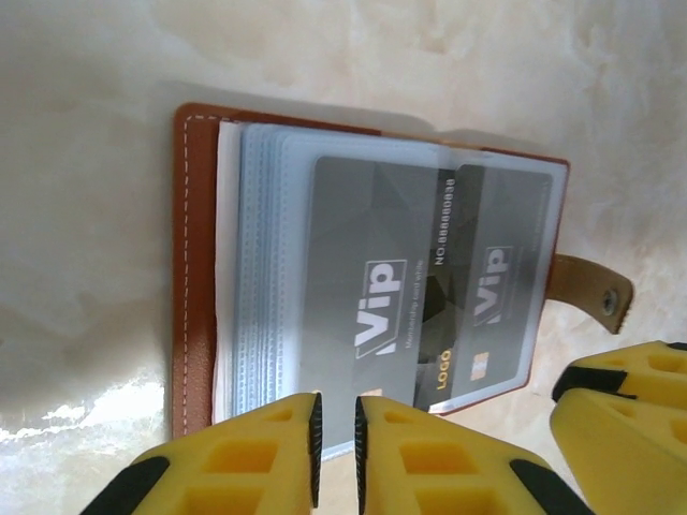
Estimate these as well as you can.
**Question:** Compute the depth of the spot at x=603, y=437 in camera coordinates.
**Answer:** 104 millimetres

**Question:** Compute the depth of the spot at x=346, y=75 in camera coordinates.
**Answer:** 118 millimetres

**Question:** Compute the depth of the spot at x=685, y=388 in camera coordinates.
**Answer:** 114 millimetres

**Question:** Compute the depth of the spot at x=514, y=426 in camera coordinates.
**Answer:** 212 millimetres

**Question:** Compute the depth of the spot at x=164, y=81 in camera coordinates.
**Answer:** 94 millimetres

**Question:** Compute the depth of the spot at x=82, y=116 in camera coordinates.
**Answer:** 87 millimetres

